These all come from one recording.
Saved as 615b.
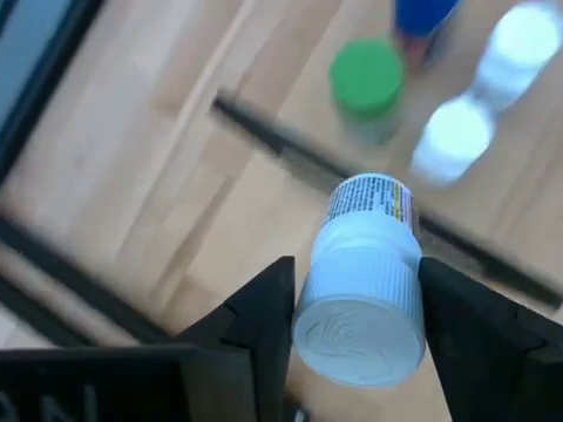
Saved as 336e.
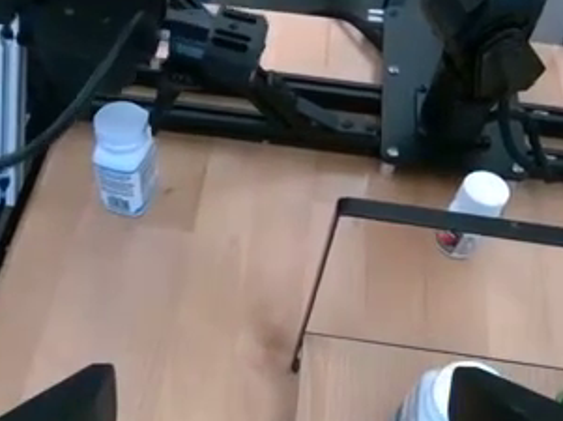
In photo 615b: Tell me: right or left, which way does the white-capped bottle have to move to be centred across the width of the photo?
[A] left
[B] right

A

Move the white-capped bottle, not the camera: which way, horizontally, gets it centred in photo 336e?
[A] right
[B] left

A

